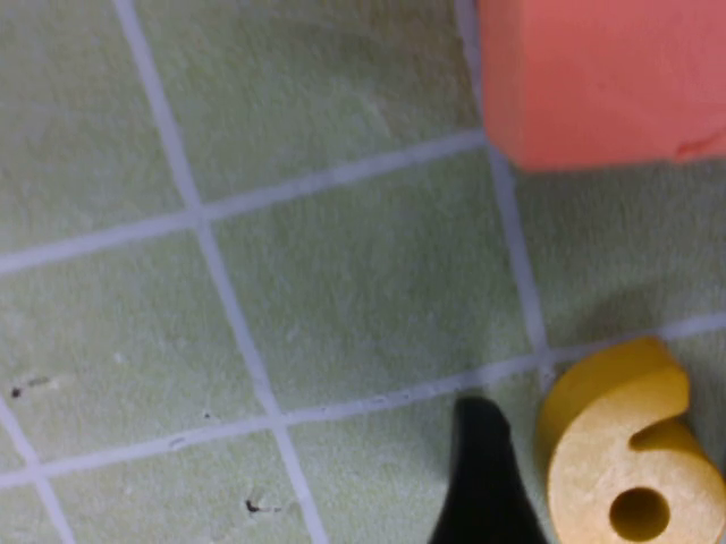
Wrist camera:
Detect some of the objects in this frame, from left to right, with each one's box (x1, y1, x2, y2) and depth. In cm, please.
1. red block: [479, 0, 726, 170]; 6.8 cm
2. yellow number six: [538, 338, 726, 544]; 10.7 cm

